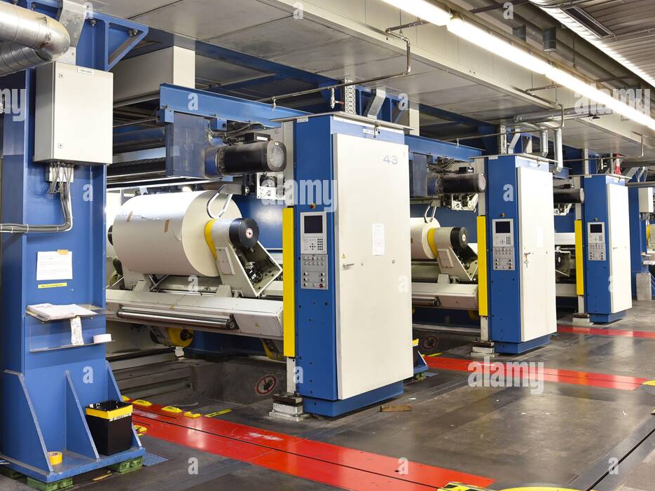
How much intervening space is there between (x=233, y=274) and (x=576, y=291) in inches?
291

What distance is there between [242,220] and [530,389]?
3367 millimetres

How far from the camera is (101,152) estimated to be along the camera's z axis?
4.38 meters

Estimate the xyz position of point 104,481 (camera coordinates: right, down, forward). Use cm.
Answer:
(-142, 150, 413)

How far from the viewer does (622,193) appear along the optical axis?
38.7 feet

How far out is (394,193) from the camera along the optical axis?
612 centimetres

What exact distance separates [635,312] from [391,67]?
29.5 feet

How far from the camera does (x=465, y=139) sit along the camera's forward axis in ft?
32.5

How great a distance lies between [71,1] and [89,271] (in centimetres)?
188

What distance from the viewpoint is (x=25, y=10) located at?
11.9 ft

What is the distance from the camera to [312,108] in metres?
9.21

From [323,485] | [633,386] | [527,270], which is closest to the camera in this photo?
[323,485]

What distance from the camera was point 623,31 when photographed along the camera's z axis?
5.76 m

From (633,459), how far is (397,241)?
262 cm

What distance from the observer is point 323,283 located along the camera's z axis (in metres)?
5.49

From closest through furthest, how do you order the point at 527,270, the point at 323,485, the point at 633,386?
1. the point at 323,485
2. the point at 633,386
3. the point at 527,270

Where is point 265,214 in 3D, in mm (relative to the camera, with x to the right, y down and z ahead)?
(-761, -377, 7884)

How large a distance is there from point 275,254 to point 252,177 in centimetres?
104

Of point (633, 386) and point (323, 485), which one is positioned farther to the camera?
point (633, 386)

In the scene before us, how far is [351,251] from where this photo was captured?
558 cm

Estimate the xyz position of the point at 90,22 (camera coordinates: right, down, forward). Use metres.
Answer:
(-1.71, -1.61, 4.60)

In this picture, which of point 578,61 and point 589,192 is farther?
point 589,192
